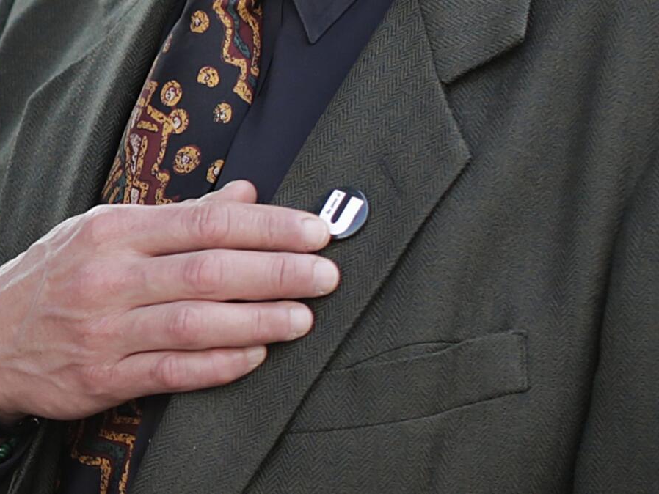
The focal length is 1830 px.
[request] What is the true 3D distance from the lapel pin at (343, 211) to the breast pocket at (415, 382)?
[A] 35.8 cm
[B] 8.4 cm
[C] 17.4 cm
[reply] [B]
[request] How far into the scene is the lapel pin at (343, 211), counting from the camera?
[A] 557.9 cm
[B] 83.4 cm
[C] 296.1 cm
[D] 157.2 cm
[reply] [B]
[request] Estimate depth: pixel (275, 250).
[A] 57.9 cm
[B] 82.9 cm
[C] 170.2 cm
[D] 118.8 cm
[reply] [B]
